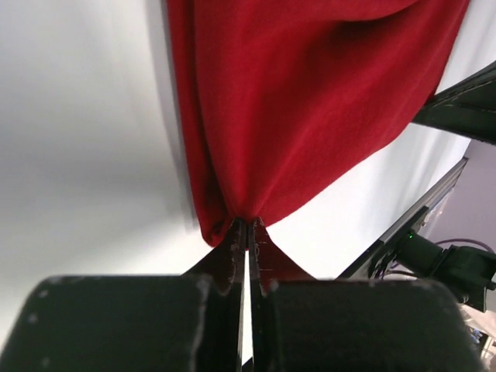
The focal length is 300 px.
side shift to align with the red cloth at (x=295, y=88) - 27 mm right
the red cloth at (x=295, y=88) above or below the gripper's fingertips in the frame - above
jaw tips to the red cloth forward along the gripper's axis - 55 mm
